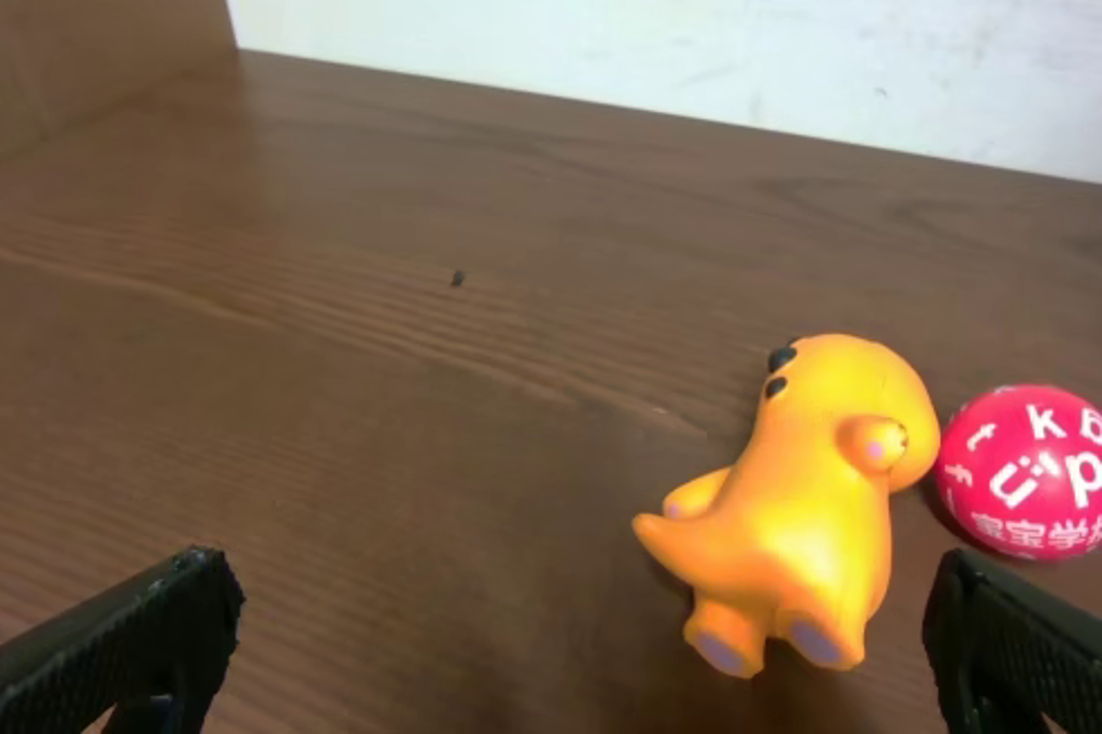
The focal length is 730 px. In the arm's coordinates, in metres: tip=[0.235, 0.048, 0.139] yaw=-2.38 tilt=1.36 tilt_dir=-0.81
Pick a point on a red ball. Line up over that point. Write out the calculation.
Red ball: pixel (1035, 461)
Going straight down, the gripper lands: below the picture
Offset right in the picture: about 0.163 m
Offset up in the picture: about 0.113 m
Picture right, in the arm's axes = (cos(yaw), sin(yaw)) = (cos(-2.38), sin(-2.38)) = (-0.724, -0.690)
Picture up, in the arm's axes = (-sin(yaw), cos(yaw)) = (0.690, -0.724)
Move = offset right * picture right + offset up * picture up = 0.163 * (-0.724, -0.690) + 0.113 * (0.690, -0.724) = (-0.040, -0.194) m
Target = tip + move = (0.235, 0.048) + (-0.040, -0.194) = (0.195, -0.146) m
Length of the move = sqrt((-0.040)^2 + (-0.194)^2) = 0.198 m
Lined up before the move (within 0.02 m)? 0.198 >= 0.02, so no
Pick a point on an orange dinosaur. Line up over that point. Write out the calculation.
Orange dinosaur: pixel (770, 535)
Going straight down, the gripper lands: below the picture
Offset right in the picture: about 0.063 m
Offset up in the picture: about 0.076 m
Picture right, in the arm's axes = (cos(yaw), sin(yaw)) = (cos(-2.38), sin(-2.38)) = (-0.724, -0.690)
Picture up, in the arm's axes = (-sin(yaw), cos(yaw)) = (0.690, -0.724)
Move = offset right * picture right + offset up * picture up = 0.063 * (-0.724, -0.690) + 0.076 * (0.690, -0.724) = (0.007, -0.098) m
Target = tip + move = (0.235, 0.048) + (0.007, -0.098) = (0.242, -0.050) m
Length of the move = sqrt(0.007^2 + (-0.098)^2) = 0.098 m
Lined up before the move (within 0.02 m)? 0.098 >= 0.02, so no
